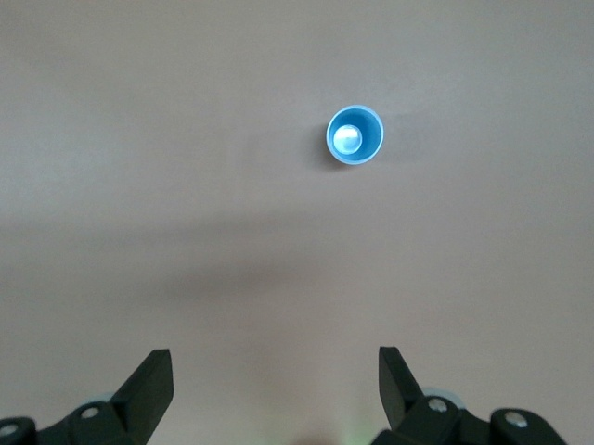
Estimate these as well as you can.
Prompt: teleop here, will the smooth light-blue tapered plastic cup fit between the pads at 0.04 m open? Return a boolean.
Response: False

Prompt: What distance is the smooth light-blue tapered plastic cup from the camera at?
Response: 0.585 m

